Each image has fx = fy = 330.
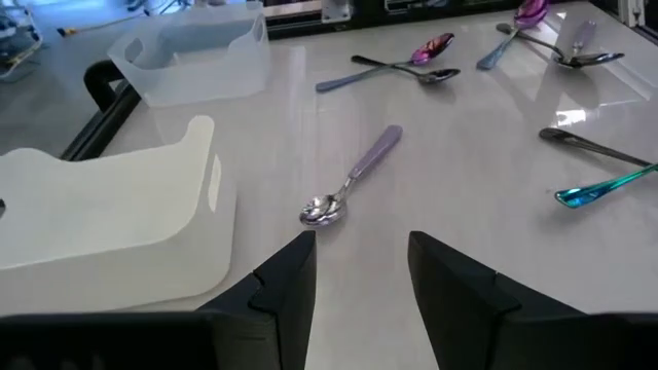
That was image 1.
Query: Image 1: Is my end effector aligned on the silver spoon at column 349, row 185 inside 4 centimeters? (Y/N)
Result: N
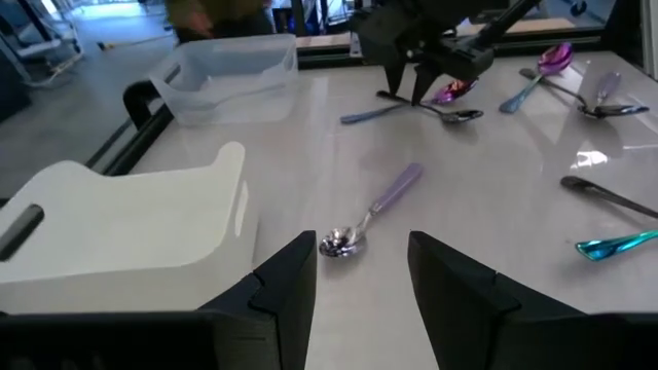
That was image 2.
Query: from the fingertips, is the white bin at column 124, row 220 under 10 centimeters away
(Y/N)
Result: N
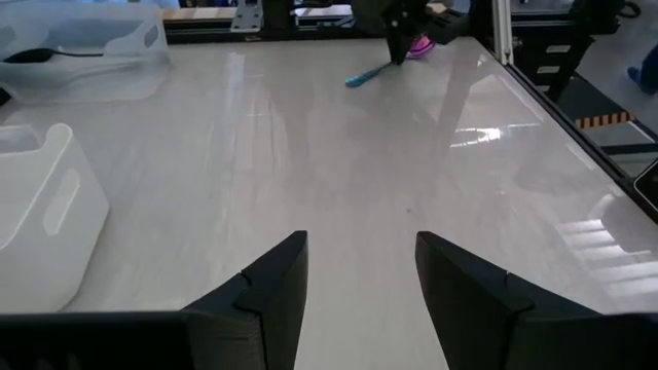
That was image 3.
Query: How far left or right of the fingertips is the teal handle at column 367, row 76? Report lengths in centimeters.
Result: right by 4.2
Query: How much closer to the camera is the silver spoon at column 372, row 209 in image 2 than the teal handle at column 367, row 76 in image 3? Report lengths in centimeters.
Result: 16.4
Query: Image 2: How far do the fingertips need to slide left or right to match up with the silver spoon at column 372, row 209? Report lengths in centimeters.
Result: right by 3.0
